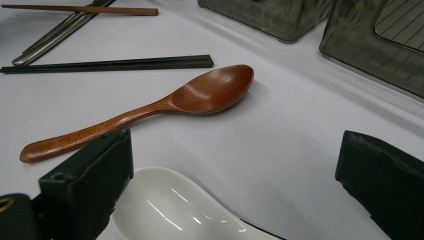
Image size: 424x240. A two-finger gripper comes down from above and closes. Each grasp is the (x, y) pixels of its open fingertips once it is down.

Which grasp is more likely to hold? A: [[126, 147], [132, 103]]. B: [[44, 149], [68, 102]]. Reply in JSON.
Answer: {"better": "A", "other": "finger_hits_object"}

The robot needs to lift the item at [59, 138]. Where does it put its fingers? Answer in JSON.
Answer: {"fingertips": [[142, 104], [143, 135]]}

